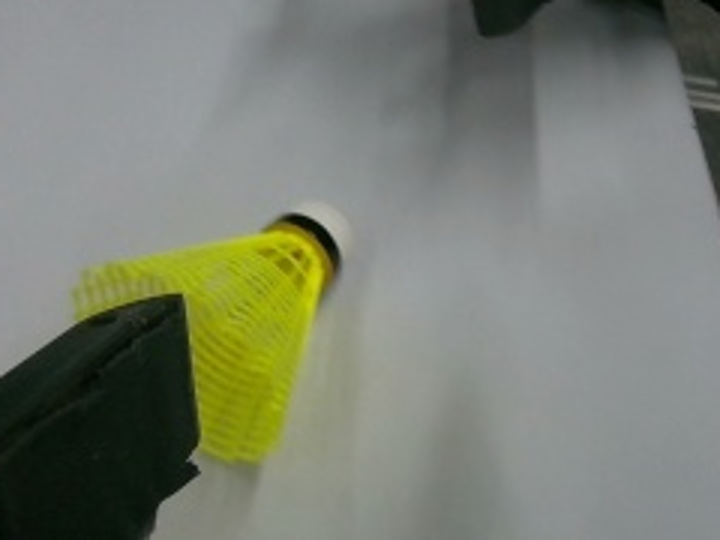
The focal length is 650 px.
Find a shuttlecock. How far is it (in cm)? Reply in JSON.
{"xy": [223, 322], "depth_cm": 17.1}
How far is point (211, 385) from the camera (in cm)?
17.7
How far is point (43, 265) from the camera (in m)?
0.215
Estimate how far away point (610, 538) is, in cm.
19.2
